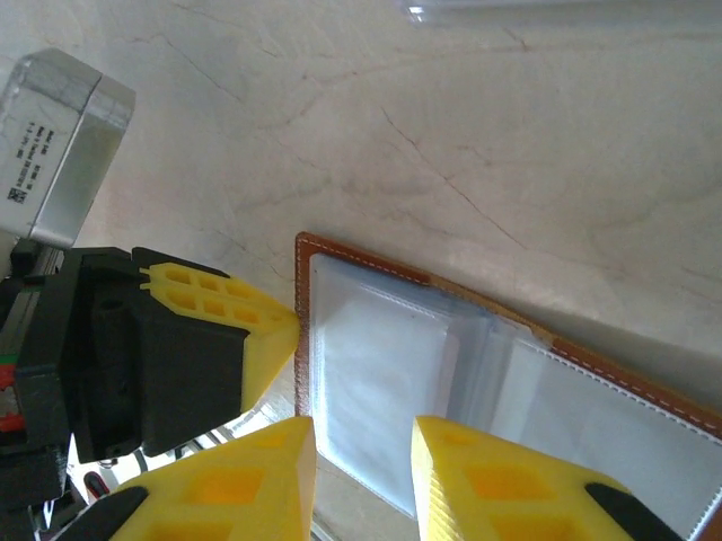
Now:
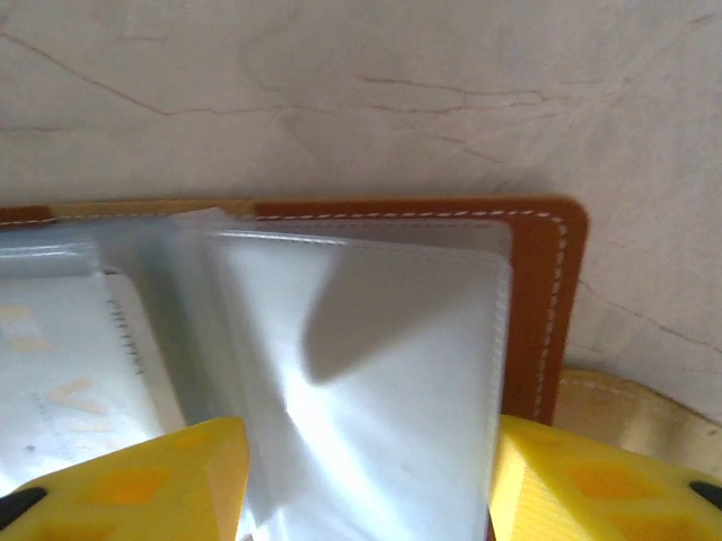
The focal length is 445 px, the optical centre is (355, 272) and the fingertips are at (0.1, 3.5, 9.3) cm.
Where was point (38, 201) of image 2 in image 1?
[426, 270]
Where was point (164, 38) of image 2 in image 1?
[543, 207]
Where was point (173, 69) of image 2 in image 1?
[541, 225]
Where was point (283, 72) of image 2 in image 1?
[619, 249]
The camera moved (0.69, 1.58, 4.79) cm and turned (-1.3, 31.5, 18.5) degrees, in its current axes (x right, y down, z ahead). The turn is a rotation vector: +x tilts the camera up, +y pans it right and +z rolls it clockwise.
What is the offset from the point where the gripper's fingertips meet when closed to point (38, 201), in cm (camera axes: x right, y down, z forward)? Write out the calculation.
Same point in image 1: (426, 270)
Lens distortion: small
Without the rotation = (426, 270) rotated by (1.3, -31.5, -18.5) degrees = (169, 277)
Shift in x = 169 - 38 = 131 px
Pixels from centre = 169 - 355 = -186 px
Depth = (focal length * move right - pixels from centre * move ahead) / shift = (445 * 0.69 - (-186) * 4.79) / 131 = (307.05 - (-890.94)) / 131 = 1197.99 / 131 = 9.1 cm
Right of the camera = (x - centre x) * depth / focal length = (38 - 355) * 9.1 / 445 = -6.5 cm
Down from the camera = (y - centre y) * depth / focal length = (201 - 272) * 9.1 / 445 = -1.5 cm
Offset = (right, down, depth) - fingertips = (-6.5, -1.5, 9.1) - (0.1, 3.5, 9.3) = (-6.6, -5.0, -0.2) cm
Between the fingers? no
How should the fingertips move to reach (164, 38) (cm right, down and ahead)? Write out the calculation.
Same point in image 1: (543, 207)
Lens distortion: small
Without the rotation = (543, 207) rotated by (1.3, -31.5, -18.5) degrees = (262, 186)
Shift in y = 186 - 38 = 148 px
Pixels from centre = 186 - 272 = -86 px
Depth = (focal length * move down - pixels from centre * move ahead) / shift = (445 * 1.58 - (-86) * 4.79) / 148 = (703.1 - (-411.94)) / 148 = 1115.04 / 148 = 7.5 cm
Right of the camera = (x - centre x) * depth / focal length = (164 - 355) * 7.5 / 445 = -3.2 cm
Down from the camera = (y - centre y) * depth / focal length = (38 - 272) * 7.5 / 445 = -3.9 cm
Offset = (right, down, depth) - fingertips = (-3.2, -3.9, 7.5) - (0.1, 3.5, 9.3) = (-3.3, -7.4, -1.8) cm
Between the fingers? no
